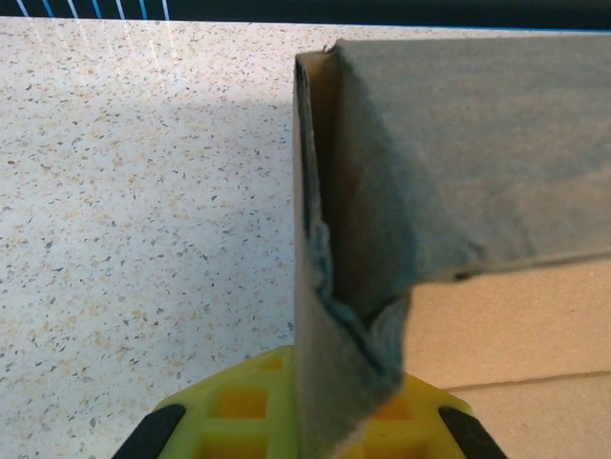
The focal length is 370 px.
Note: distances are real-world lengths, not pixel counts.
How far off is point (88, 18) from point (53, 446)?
12.37 inches

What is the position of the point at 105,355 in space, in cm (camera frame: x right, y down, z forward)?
(-9.6, 6.1, 17.7)

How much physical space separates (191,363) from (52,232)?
108 millimetres

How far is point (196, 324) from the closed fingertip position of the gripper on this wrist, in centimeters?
11.4

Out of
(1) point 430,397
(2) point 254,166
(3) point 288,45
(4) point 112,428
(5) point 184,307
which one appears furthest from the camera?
(3) point 288,45

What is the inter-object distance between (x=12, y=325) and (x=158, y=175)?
0.109 m

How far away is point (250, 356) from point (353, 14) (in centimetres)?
32.6

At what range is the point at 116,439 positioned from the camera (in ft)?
0.530

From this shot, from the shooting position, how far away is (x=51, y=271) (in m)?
0.193

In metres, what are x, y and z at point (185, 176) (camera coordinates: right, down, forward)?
(-0.076, -0.033, 0.234)

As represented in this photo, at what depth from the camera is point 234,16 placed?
335 mm

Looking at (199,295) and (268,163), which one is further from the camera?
(268,163)

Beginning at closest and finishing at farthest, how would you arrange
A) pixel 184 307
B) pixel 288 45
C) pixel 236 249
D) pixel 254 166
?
pixel 184 307 → pixel 236 249 → pixel 254 166 → pixel 288 45

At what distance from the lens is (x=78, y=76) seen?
0.264 meters

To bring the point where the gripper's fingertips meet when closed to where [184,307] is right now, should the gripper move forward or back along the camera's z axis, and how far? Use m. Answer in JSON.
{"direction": "forward", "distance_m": 0.101}

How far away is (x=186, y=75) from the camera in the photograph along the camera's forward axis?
0.918 ft

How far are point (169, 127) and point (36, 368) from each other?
0.525 ft

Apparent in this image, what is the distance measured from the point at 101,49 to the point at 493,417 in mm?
350

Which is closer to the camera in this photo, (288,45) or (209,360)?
(209,360)

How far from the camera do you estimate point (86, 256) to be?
200mm

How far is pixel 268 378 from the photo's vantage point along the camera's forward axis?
0.073 meters

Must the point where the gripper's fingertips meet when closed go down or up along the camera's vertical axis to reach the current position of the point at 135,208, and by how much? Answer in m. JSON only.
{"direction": "up", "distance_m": 0.046}

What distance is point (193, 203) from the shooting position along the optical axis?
226 mm

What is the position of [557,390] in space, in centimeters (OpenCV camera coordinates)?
(12.4, 8.0, 18.1)

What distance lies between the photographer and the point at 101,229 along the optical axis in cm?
20.9

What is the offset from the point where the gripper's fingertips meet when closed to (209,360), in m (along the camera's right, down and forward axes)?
(-0.049, 0.031, 0.090)
